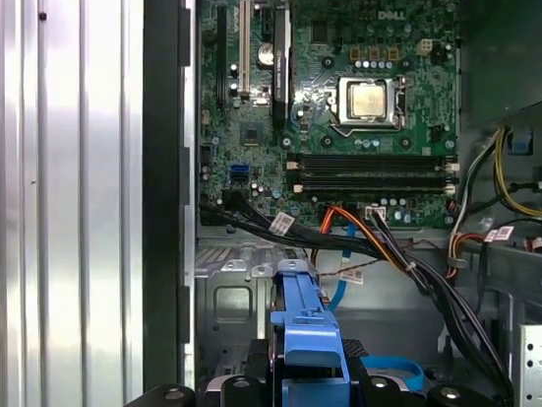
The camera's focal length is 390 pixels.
Out of the spot at pixel column 147, row 354 and the spot at pixel column 482, row 70, the one further from the camera is the spot at pixel column 482, row 70.
The spot at pixel column 532, row 389 is at a depth of 0.226 metres.
The distance between the lens and the spot at pixel column 366, row 108 is 0.366 metres.
